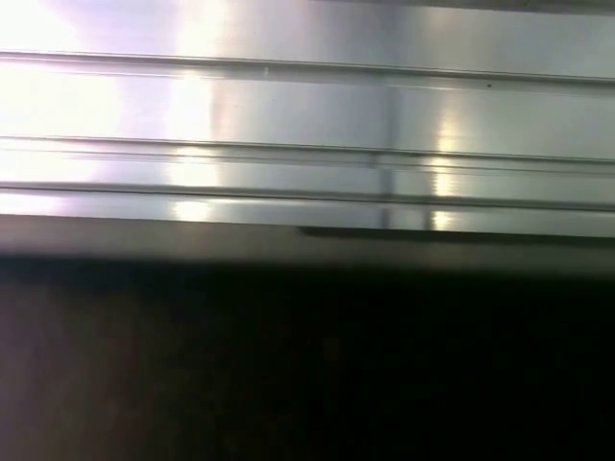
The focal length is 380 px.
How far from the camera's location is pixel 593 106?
0.633 ft

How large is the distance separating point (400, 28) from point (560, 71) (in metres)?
0.084

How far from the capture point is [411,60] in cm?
18.8

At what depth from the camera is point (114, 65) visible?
185 millimetres

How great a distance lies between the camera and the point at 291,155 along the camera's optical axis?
194 mm

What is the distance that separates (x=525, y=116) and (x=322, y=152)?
0.345ft

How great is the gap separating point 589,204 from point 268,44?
18.7 centimetres

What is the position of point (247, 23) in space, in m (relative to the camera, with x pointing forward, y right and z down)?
(0.185, -0.029, -0.104)

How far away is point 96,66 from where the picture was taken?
18.5 centimetres

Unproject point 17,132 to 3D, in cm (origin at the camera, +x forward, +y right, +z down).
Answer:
(18.5, -14.3, -5.1)

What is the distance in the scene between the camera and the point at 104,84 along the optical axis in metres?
0.186

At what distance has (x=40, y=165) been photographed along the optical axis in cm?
18.9

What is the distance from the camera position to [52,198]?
0.642 feet

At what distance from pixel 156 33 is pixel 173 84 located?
2.6 centimetres

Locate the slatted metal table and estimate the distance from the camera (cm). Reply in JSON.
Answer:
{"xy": [288, 115], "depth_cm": 19.0}
